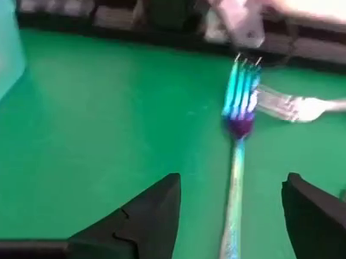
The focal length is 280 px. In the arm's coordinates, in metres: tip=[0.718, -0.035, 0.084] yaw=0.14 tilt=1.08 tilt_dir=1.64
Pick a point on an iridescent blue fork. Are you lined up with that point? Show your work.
Iridescent blue fork: at (235, 146)
Where the gripper would land if lowered straight down: (207, 246)
Gap right in the picture ≈ 0.020 m
Gap up in the picture ≈ 0.071 m
Picture right, in the arm's axes = (cos(yaw), sin(yaw)) = (cos(0.14), sin(0.14)) = (0.990, 0.140)
Picture up, in the arm's axes = (-sin(yaw), cos(yaw)) = (-0.140, 0.990)
Move = gap right × picture right + gap up × picture up = 0.020 × (0.990, 0.140) + 0.071 × (-0.140, 0.990) = (0.010, 0.073) m
Target = tip + move = (0.718, -0.035) + (0.010, 0.073) = (0.728, 0.038) m
Distance to move = √(0.010² + 0.073²) = 0.074 m
Lined up (within 0.02 m)? 0.074 ≥ 0.02, so no
